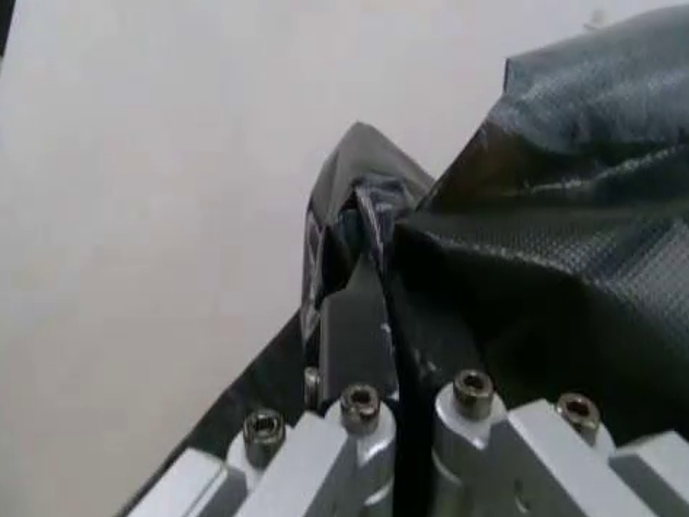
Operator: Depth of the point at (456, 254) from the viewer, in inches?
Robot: 4.4 inches
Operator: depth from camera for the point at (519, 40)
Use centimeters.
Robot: 40.6 centimeters
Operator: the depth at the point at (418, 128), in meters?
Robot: 0.433 meters
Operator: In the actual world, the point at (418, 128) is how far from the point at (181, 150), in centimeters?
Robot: 26.7 centimeters
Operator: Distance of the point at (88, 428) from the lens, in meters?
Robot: 0.555 meters
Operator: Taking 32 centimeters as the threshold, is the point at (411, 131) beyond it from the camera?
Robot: Yes
